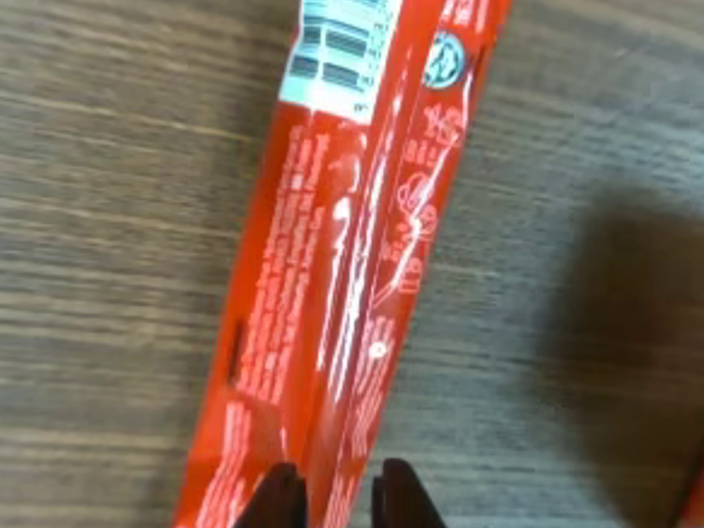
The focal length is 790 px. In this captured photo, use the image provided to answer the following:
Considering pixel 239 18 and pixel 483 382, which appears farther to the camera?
pixel 483 382

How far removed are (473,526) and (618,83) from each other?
0.084m

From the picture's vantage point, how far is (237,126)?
0.379 ft

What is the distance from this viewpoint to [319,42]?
0.102 meters

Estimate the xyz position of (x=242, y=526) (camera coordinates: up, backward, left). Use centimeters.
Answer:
(-2.5, -7.7, 1.1)

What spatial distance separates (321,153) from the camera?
0.105m

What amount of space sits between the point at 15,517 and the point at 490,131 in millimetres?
97

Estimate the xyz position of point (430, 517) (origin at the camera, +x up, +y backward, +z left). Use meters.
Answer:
(-0.025, -0.079, -0.008)

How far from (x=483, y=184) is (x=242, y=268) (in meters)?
0.044

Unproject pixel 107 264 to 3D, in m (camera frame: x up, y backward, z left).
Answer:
(0.000, -0.115, 0.036)

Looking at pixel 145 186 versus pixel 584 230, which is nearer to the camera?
pixel 145 186

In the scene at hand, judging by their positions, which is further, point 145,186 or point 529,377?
point 529,377

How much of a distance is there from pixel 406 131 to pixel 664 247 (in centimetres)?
6.3

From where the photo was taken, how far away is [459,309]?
135 millimetres

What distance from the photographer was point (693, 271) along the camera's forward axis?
5.82 inches

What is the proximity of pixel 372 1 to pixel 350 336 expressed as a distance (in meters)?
0.046

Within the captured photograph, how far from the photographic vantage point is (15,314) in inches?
4.46

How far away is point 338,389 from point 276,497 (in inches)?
1.16

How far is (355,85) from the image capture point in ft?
0.342

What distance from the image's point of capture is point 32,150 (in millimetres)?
108

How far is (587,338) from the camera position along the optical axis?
0.144 m
